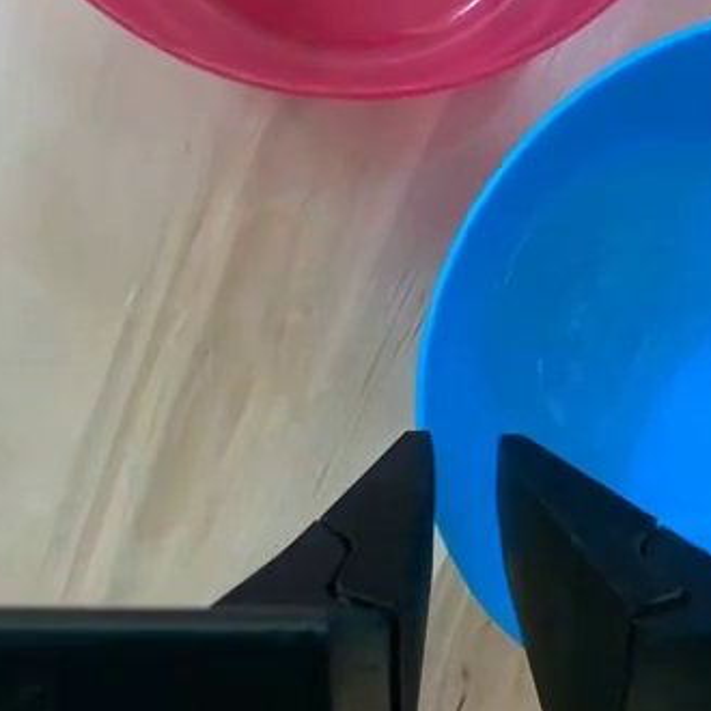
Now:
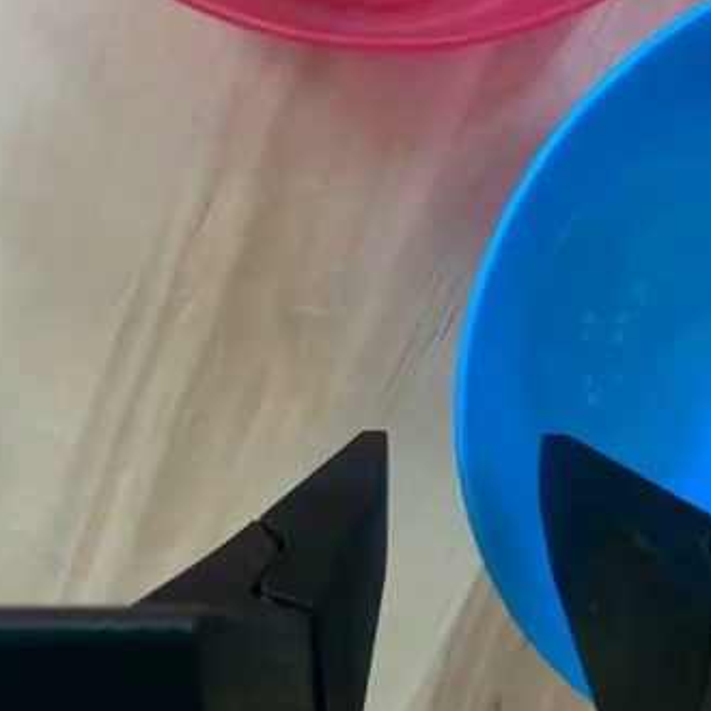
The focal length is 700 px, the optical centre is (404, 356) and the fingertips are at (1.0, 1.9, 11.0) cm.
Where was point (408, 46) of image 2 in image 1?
[376, 94]
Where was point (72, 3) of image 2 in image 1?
[72, 41]
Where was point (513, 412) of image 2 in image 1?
[472, 408]
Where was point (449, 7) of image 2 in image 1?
[419, 43]
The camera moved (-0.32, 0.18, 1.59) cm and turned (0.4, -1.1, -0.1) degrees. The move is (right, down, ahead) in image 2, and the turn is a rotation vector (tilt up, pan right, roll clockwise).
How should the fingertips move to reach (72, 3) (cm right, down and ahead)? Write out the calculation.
In image 1: (72, 41)
Lens distortion: small
Without the rotation = (72, 41) rotated by (-0.4, 1.1, 0.1) degrees = (90, 49)
Shift in y = 49 - 3 = 46 px
Pixels from centre = 49 - 356 = -307 px
Depth = (focal length * move down - pixels from centre * move ahead) / shift = (700 * 0.18 - (-307) * 1.59) / 46 = (126 - (-488.13)) / 46 = 614.13 / 46 = 13.4 cm
Right of the camera = (x - centre x) * depth / focal length = (72 - 404) * 13.4 / 700 = -6.4 cm
Down from the camera = (y - centre y) * depth / focal length = (3 - 356) * 13.4 / 700 = -6.8 cm
Offset = (right, down, depth) - fingertips = (-6.4, -6.8, 13.4) - (1.0, 1.9, 11.0) = (-7.4, -8.7, 2.4) cm
Would closing now pinch that exact spot? no
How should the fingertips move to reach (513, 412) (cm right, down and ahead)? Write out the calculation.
In image 1: (472, 408)
Lens distortion: small
Without the rotation = (472, 408) rotated by (-0.4, 1.1, 0.1) degrees = (486, 413)
Shift in x = 486 - 513 = -27 px
Pixels from centre = 486 - 404 = 82 px
Depth = (focal length * move right - pixels from centre * move ahead) / shift = (700 * (-0.32) - 82 * 1.59) / (-27) = (-224 - 130.38) / (-27) = -354.38 / (-27) = 13.1 cm
Right of the camera = (x - centre x) * depth / focal length = (513 - 404) * 13.1 / 700 = 2.0 cm
Down from the camera = (y - centre y) * depth / focal length = (412 - 356) * 13.1 / 700 = 1.0 cm
Offset = (right, down, depth) - fingertips = (2.0, 1.0, 13.1) - (1.0, 1.9, 11.0) = (1.0, -0.9, 2.1) cm
Would closing now pinch that exact spot? no
